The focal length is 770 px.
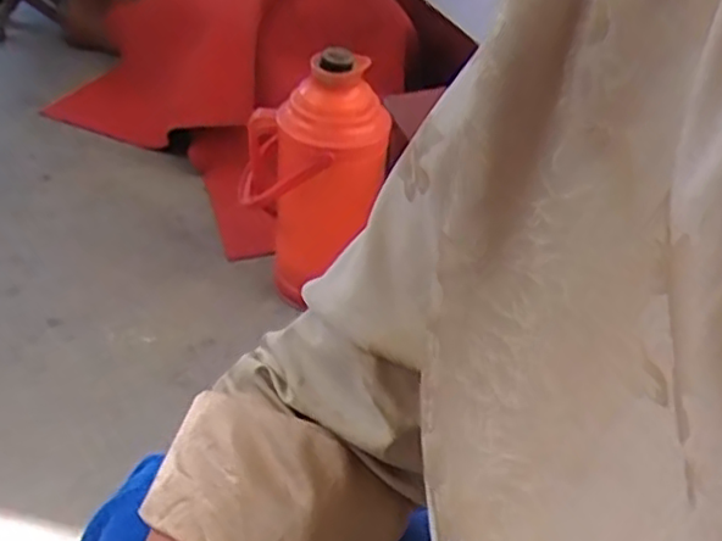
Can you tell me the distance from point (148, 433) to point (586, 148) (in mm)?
953

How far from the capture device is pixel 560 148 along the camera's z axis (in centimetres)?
22.3

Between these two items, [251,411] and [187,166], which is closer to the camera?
[251,411]

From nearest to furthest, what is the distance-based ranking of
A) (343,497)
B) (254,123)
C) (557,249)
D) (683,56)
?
(683,56)
(557,249)
(343,497)
(254,123)

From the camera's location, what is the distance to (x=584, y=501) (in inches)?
7.63

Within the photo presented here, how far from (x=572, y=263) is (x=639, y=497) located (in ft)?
0.217

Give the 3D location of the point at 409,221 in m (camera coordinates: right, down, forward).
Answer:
(0.018, -0.019, 0.288)

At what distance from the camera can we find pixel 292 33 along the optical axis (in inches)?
49.24

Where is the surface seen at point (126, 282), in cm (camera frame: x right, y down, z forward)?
(-36.5, 1.8, 119.1)

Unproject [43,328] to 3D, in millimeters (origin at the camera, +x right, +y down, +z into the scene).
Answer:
(-508, 93, 1227)

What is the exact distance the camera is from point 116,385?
3.509 feet

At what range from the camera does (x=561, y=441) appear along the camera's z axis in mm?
204

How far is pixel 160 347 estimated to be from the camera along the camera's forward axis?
3.758 feet

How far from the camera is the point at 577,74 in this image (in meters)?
0.220

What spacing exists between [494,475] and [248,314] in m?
1.074

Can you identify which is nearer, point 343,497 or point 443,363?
point 443,363

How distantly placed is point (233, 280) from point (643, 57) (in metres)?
1.122

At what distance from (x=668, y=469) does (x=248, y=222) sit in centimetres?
115.1

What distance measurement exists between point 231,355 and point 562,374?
1.037 m

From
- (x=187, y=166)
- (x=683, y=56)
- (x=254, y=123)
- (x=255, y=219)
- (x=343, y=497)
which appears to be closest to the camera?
(x=683, y=56)

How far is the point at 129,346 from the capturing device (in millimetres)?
1105

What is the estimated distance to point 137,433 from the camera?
105.3cm
